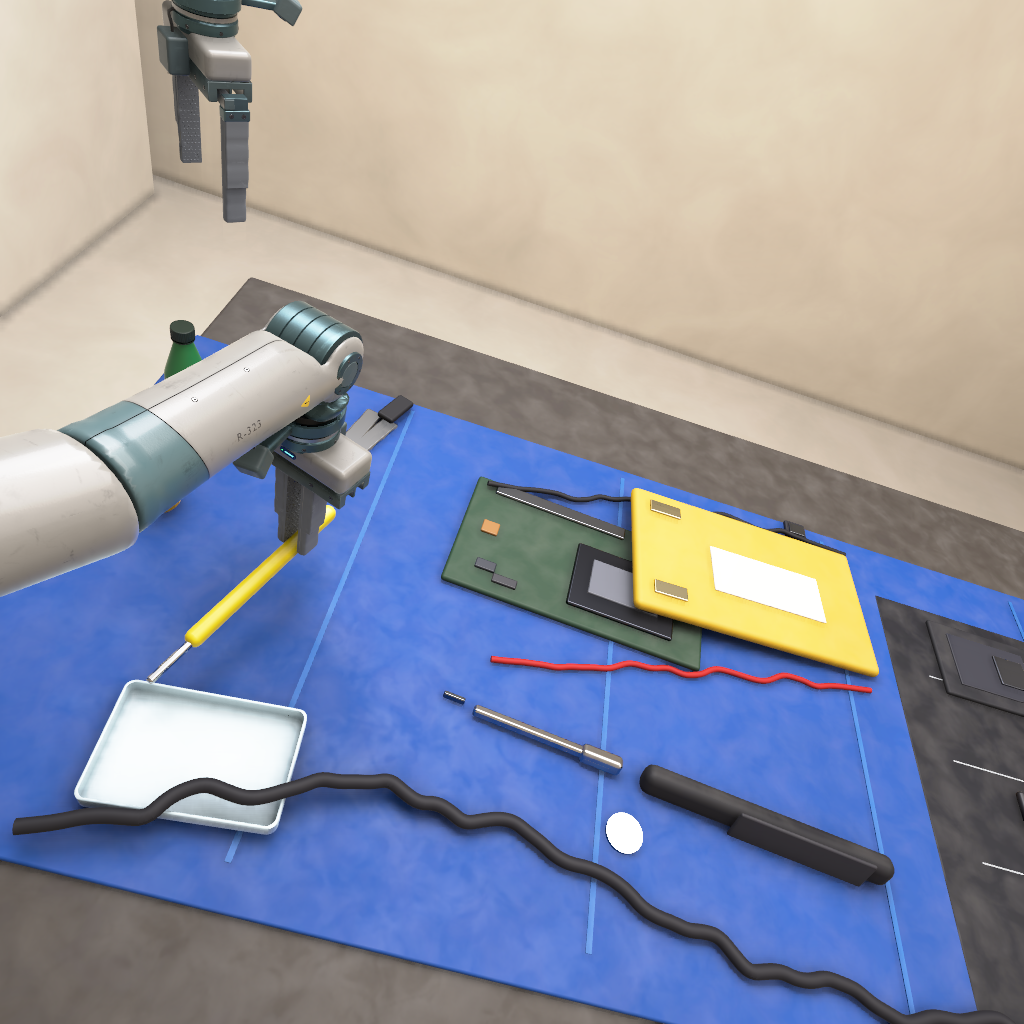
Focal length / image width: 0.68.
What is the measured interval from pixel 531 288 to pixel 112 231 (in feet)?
4.856

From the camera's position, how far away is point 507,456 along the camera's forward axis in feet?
3.601

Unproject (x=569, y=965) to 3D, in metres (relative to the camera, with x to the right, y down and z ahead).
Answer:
(0.054, 0.428, 0.668)

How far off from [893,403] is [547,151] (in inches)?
67.16

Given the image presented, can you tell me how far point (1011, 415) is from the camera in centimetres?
284.1

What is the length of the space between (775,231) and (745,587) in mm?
1918

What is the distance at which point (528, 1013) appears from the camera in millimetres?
639

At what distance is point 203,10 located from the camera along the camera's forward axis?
0.701 m

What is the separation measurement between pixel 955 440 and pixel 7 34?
11.301ft

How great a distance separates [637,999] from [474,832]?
212 millimetres

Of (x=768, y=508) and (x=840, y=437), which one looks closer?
(x=768, y=508)

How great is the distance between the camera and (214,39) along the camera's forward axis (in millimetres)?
723

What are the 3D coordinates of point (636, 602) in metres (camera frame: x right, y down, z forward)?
(0.164, 0.119, 0.931)

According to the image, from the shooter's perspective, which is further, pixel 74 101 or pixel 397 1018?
pixel 74 101

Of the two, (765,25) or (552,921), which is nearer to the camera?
(552,921)

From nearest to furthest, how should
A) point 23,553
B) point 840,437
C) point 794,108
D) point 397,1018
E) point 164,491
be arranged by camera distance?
point 23,553 < point 164,491 < point 397,1018 < point 794,108 < point 840,437

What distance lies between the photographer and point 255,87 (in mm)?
2401

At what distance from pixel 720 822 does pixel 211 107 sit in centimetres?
275.0

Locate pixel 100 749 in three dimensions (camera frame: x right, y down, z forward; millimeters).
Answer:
(-388, 224, 667)

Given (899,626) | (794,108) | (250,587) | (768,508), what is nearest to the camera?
(250,587)

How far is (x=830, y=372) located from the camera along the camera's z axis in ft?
9.285

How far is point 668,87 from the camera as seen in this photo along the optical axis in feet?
7.250

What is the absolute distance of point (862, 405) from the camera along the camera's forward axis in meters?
2.915
